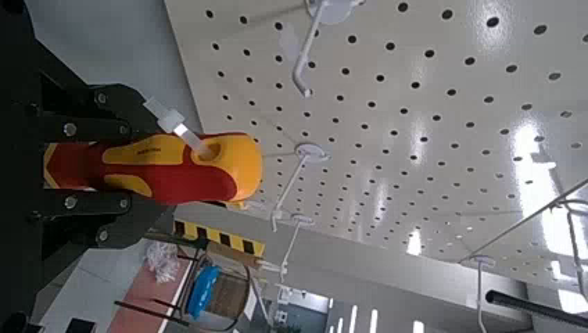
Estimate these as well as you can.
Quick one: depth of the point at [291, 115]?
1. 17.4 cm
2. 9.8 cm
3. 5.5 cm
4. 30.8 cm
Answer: 4. 30.8 cm
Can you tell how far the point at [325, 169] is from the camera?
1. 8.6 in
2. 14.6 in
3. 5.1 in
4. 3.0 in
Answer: 2. 14.6 in
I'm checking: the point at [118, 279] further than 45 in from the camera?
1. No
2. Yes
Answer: 2. Yes
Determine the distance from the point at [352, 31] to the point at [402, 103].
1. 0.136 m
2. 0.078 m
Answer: 2. 0.078 m
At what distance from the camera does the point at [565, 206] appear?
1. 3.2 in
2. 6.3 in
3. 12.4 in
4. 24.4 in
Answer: 3. 12.4 in
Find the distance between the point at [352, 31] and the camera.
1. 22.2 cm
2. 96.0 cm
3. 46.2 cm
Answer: 1. 22.2 cm
